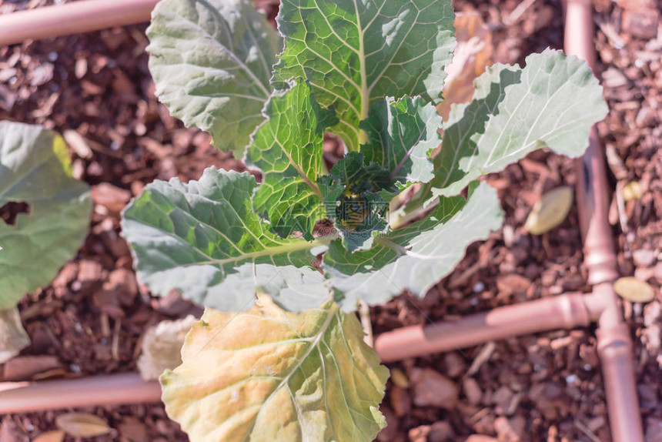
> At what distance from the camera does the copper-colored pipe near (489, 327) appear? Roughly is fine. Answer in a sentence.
The scene depth at the copper-colored pipe near (489, 327) is 54 cm.
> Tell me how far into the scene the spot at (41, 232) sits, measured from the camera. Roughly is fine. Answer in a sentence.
The spot at (41, 232) lies at roughly 56 cm from the camera.
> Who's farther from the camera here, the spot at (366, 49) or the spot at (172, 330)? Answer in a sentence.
Comparing how far the spot at (366, 49) and the spot at (172, 330) are from the camera, the farther is the spot at (172, 330).
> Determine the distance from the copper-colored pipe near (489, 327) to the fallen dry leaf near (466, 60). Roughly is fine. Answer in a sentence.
Taking depth into account, the copper-colored pipe near (489, 327) and the fallen dry leaf near (466, 60) are 18 cm apart.
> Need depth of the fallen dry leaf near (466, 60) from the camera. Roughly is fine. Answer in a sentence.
The depth of the fallen dry leaf near (466, 60) is 54 cm.
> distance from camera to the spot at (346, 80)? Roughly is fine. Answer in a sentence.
Measured from the camera, the spot at (346, 80) is 49 cm away.
